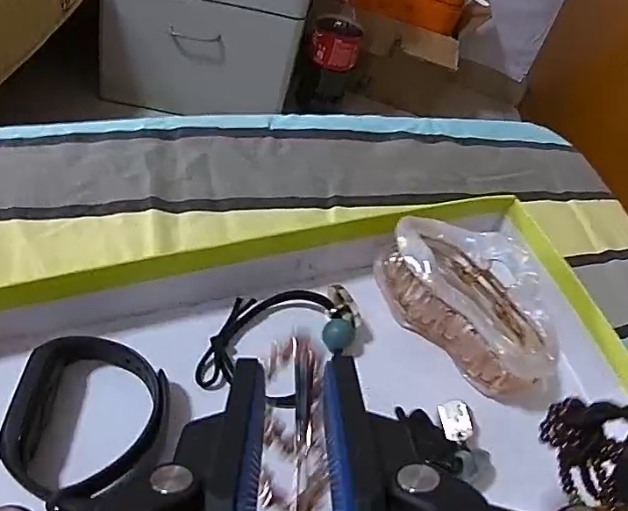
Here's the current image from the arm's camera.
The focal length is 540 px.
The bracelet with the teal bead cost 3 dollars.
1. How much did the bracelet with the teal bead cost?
It cost 3 dollars.
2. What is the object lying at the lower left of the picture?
It is a black wristband.
3. Is the surface at 331,14 farther from the camera than the surface at 525,386, or is it the other way around?
the surface at 331,14
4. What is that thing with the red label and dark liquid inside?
a bottle of cola
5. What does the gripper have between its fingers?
a shiny pinkish item
